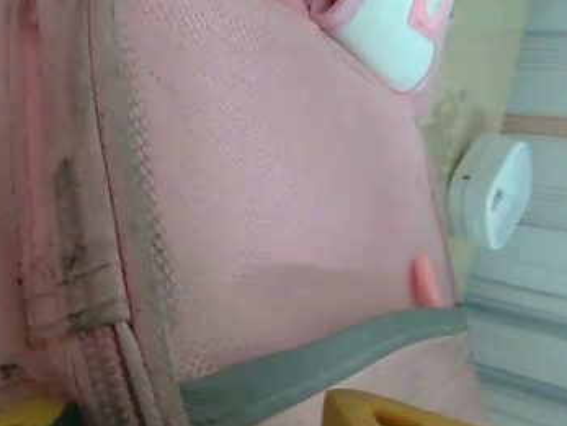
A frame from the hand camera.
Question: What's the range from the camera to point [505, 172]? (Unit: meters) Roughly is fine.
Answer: Approximately 0.61m.

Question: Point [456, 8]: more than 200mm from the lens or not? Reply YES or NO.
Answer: YES.

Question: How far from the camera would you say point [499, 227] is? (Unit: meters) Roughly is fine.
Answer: Approximately 0.63m.

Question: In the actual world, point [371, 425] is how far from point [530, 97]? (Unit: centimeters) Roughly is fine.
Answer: Approximately 79cm.

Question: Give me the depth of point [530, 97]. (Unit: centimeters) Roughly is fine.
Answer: Approximately 81cm.

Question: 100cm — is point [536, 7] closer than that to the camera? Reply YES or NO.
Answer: YES.

